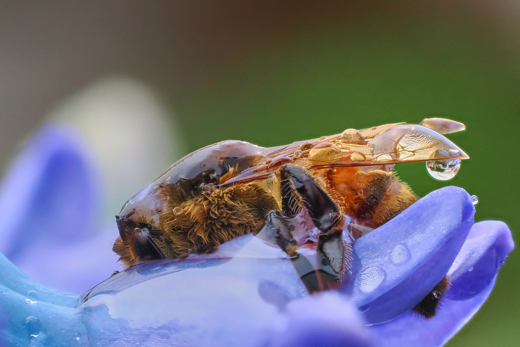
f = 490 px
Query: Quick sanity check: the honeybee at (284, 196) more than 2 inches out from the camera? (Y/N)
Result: N
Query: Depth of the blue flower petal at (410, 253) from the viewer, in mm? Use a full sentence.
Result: The camera is separated from the blue flower petal at (410, 253) by 17 millimeters.
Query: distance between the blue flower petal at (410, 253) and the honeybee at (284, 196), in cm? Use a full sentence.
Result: The blue flower petal at (410, 253) and the honeybee at (284, 196) sit about 0.5 centimeters from each other.
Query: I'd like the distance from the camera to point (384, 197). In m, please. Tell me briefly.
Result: Looking through the camera, point (384, 197) is about 0.020 meters away.
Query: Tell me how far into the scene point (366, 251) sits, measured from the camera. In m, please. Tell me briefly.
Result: From the lens, point (366, 251) is about 0.018 meters away.
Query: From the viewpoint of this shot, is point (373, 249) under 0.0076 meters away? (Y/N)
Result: N
